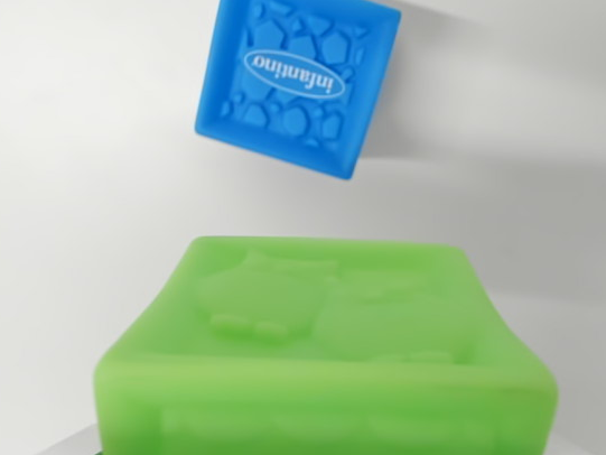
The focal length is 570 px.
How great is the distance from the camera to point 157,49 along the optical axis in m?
0.230

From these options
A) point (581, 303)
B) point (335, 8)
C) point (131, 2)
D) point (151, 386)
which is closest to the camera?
point (151, 386)

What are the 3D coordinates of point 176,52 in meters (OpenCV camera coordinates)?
(-0.050, -0.069, 0.230)

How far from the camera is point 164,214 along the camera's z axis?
24.7 centimetres

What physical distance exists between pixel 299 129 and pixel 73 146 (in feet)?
0.358

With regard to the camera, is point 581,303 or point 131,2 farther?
point 581,303

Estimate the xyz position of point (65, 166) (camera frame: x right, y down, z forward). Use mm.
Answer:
(-99, -25, 244)

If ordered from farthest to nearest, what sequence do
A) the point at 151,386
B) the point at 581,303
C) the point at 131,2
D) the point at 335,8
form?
1. the point at 581,303
2. the point at 131,2
3. the point at 335,8
4. the point at 151,386

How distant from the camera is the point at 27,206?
0.249 meters

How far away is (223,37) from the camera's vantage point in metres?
0.179

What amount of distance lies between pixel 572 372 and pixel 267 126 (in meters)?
0.182

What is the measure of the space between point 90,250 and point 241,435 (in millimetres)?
200

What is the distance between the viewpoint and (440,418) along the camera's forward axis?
0.229 ft

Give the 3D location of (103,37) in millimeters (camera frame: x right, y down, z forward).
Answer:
(-78, -74, 230)

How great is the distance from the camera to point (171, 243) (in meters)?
0.250

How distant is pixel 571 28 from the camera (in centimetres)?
21.9

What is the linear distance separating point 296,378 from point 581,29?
0.208 m

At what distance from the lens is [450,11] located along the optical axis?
22.0 cm

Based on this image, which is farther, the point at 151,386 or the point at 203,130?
the point at 203,130

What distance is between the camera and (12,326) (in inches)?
10.41

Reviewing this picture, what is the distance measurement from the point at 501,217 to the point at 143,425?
0.653 feet

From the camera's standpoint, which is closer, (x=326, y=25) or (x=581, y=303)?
(x=326, y=25)

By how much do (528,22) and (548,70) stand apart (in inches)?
0.78
